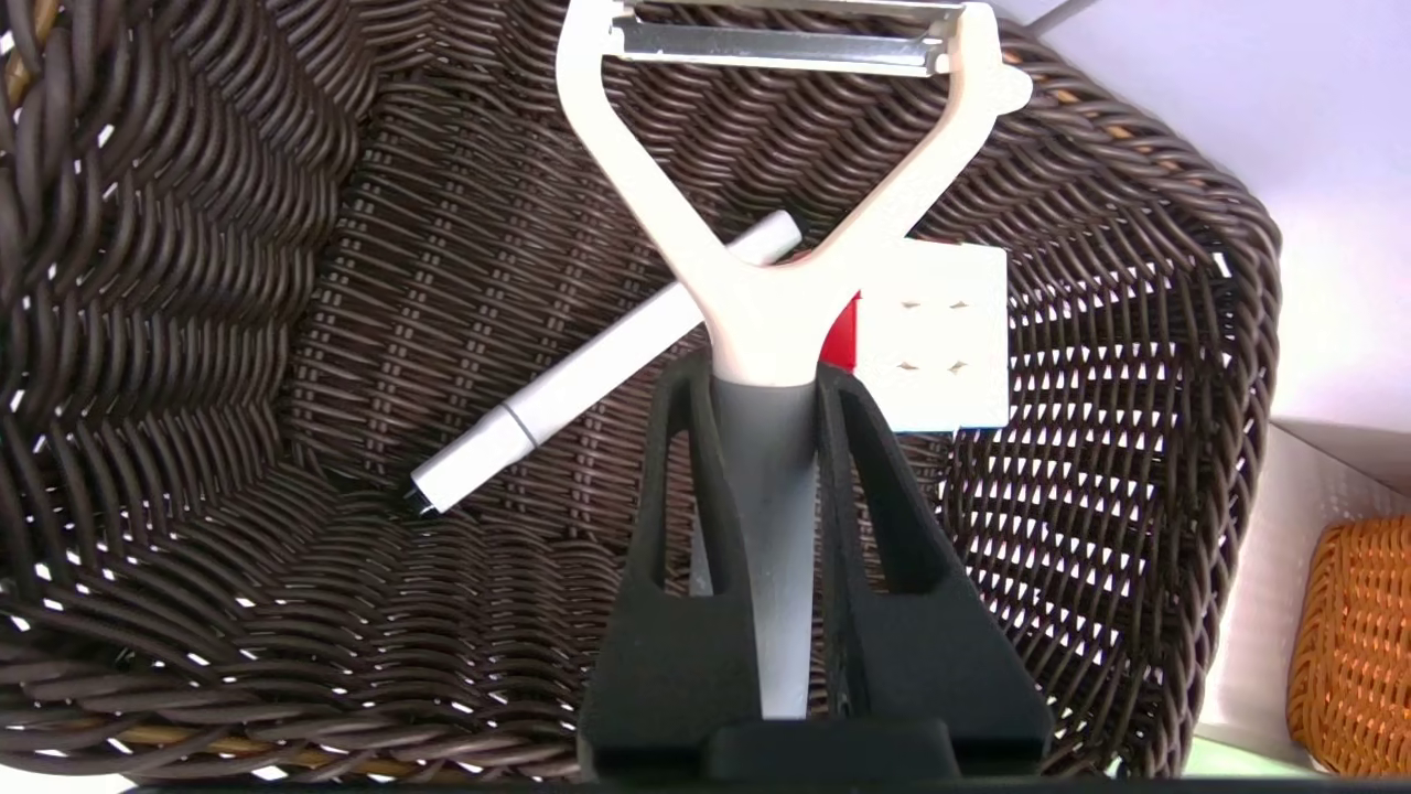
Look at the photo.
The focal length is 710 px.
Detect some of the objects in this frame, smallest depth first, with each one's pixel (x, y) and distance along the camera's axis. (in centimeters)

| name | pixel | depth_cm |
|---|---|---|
| dark brown wicker basket | [261, 260] | 17.8 |
| red object | [839, 349] | 20.4 |
| orange wicker basket | [1349, 704] | 36.0 |

